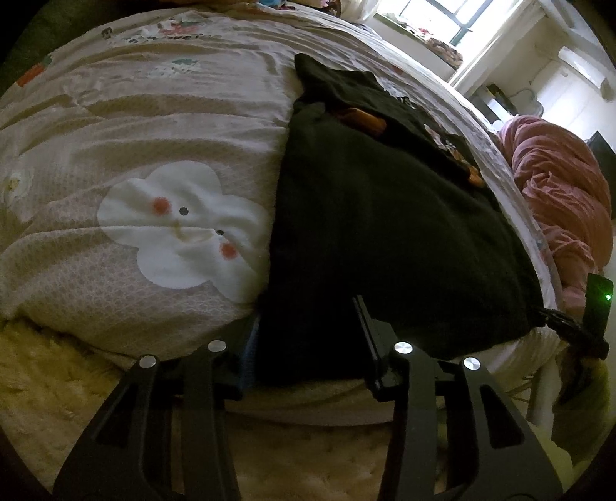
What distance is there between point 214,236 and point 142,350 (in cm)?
6.7

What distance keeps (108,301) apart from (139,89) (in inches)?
8.16

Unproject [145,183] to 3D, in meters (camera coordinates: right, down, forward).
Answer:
(-0.087, -0.034, 0.103)

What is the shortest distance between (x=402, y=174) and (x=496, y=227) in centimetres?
18.8

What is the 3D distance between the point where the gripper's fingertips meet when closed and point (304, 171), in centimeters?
8.2

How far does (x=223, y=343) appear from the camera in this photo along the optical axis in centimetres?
7.4

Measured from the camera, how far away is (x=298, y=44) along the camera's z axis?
0.345 metres

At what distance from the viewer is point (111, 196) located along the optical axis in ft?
0.298

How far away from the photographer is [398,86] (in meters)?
0.475

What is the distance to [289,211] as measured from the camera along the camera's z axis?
5.09 inches

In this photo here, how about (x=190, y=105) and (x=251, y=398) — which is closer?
(x=251, y=398)

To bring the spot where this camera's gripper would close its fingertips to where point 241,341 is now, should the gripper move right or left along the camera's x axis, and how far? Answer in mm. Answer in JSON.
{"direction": "left", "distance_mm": 23}

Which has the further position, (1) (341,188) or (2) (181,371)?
(1) (341,188)

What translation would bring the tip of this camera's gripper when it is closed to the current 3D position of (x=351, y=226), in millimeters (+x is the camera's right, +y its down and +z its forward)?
(26, -46, 10)

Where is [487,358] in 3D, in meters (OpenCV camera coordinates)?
(0.172, 0.107, 0.158)

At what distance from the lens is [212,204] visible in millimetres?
121

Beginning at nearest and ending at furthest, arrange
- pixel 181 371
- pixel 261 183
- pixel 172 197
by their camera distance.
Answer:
pixel 181 371 < pixel 172 197 < pixel 261 183

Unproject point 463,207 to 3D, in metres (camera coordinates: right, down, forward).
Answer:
(0.187, -0.046, 0.237)

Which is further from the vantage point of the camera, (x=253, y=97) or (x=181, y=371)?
(x=253, y=97)

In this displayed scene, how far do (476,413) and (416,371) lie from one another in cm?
2.5

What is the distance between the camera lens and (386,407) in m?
0.116

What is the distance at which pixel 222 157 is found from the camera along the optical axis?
0.439ft

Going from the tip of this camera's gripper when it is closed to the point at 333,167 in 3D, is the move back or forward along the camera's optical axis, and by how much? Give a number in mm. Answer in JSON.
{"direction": "forward", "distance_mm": 27}

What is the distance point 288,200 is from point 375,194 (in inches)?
2.83

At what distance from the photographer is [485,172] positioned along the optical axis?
445mm

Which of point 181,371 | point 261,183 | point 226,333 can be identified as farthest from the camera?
point 261,183

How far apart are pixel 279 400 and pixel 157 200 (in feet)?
0.379
